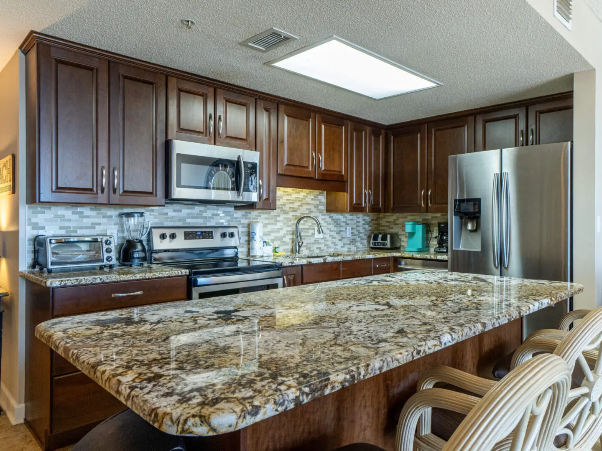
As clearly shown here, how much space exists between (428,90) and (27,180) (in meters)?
2.80

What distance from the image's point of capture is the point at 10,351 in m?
2.71

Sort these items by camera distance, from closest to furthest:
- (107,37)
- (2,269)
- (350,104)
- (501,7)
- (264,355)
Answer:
(264,355), (501,7), (107,37), (2,269), (350,104)

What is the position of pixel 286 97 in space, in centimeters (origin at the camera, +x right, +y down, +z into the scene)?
(-12, -105, 351)

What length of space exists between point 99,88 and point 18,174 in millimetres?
698

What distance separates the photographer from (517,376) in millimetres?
602

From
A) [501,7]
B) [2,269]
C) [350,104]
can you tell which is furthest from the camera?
[350,104]

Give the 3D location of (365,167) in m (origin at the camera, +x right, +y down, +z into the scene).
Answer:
(0.65, -0.58, 4.29)

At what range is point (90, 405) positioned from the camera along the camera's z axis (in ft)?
7.34

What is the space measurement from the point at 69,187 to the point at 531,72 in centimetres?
304

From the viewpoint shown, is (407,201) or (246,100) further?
(407,201)

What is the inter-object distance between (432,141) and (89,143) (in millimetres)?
3005

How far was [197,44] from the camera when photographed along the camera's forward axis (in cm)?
247

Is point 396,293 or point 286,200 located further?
point 286,200

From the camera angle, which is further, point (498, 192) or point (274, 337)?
point (498, 192)

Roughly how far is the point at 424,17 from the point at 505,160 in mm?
1552

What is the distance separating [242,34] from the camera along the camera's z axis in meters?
2.35

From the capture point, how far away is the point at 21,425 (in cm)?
248

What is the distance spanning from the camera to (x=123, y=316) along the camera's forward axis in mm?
1113

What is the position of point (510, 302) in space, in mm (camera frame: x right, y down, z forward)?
(659, 242, 1333)

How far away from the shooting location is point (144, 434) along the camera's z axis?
0.81 metres

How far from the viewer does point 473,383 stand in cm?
109

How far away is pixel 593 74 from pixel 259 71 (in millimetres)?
2241
